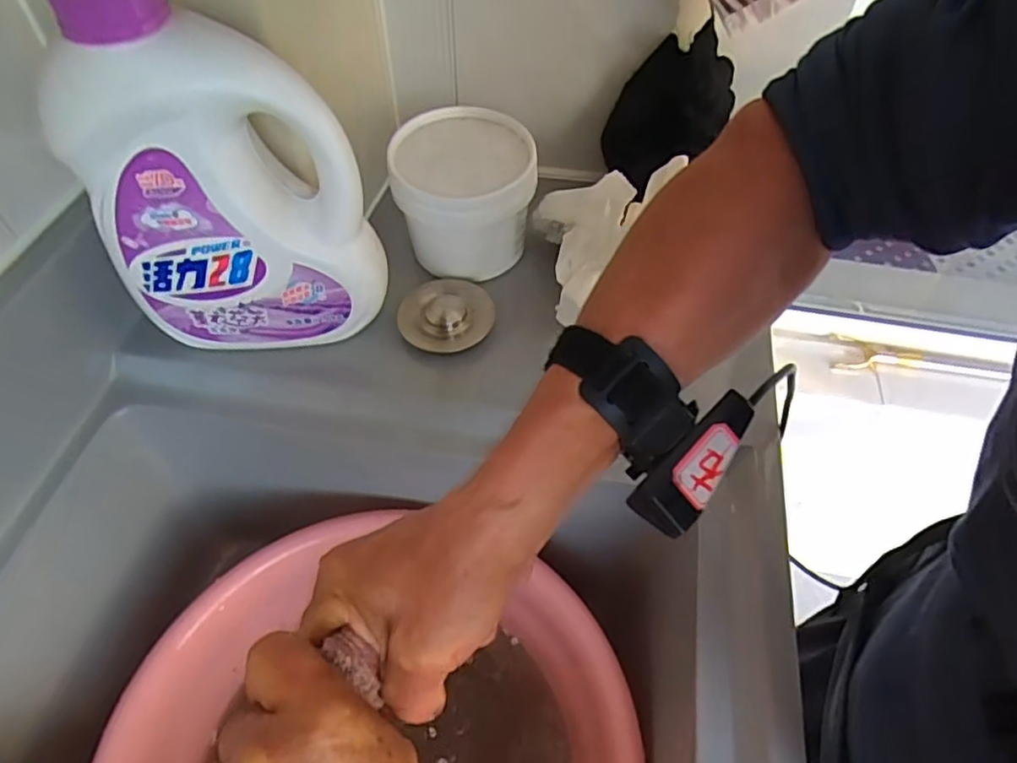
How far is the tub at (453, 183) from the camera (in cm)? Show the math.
Edge pixels: (462, 105), (462, 278)
Physical size: about 15.9 cm
Size in the image = 278 - 105 = 173 px
Focal length: about 630 px
Distance = focal length * physical size / size in the image = 630 * 15.9 / 173 = 57.9 cm
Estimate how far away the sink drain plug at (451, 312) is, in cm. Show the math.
Edge pixels: (396, 317), (495, 317)
Physical size: about 8.8 cm
Size in the image = 495 - 396 = 99 px
Distance = focal length * physical size / size in the image = 630 * 8.8 / 99 = 56.0 cm
